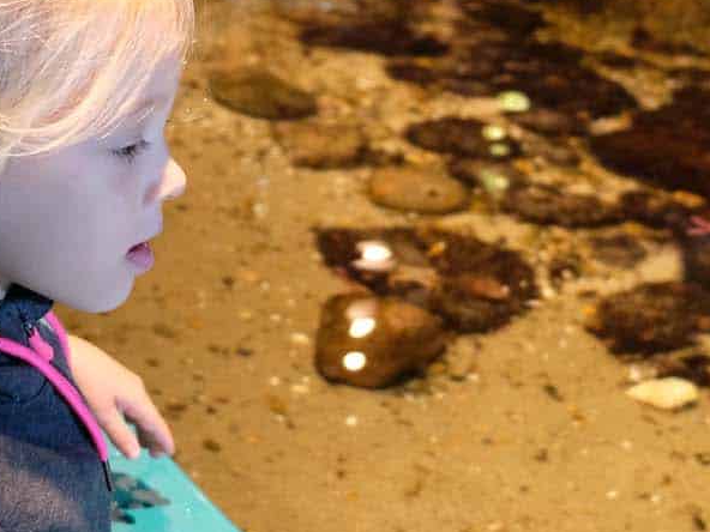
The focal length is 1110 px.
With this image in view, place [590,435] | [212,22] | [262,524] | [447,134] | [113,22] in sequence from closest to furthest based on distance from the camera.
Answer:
[113,22]
[262,524]
[590,435]
[447,134]
[212,22]

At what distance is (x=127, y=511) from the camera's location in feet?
4.71

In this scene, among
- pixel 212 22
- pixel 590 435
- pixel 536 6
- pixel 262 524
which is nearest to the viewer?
pixel 262 524

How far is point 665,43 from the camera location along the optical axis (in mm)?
4428

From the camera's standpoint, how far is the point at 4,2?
0.79m

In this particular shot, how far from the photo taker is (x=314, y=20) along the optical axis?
4.23 meters

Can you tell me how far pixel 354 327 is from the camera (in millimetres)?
2300

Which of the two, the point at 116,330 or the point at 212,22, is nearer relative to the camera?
the point at 116,330

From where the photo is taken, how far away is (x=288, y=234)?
271 cm

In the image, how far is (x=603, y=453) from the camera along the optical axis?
204 centimetres

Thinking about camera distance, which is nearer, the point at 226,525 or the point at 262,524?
the point at 226,525

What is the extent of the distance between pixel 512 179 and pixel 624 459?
1.24 m

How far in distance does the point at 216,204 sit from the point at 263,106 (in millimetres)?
687

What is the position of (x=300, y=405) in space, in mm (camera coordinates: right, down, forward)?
(-102, 259, 2072)

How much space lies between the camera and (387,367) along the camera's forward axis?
219 centimetres

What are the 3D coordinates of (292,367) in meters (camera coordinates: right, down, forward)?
(-0.12, 0.20, 2.18)

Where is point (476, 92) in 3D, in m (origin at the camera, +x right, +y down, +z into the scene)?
(0.40, -0.58, 3.71)

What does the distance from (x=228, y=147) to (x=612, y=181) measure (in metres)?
1.09

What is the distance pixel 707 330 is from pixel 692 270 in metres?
0.28

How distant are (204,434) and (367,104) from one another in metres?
1.79

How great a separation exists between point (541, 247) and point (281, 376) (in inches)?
35.3

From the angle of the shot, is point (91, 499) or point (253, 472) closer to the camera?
point (91, 499)

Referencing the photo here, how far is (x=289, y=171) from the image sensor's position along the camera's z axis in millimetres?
3039
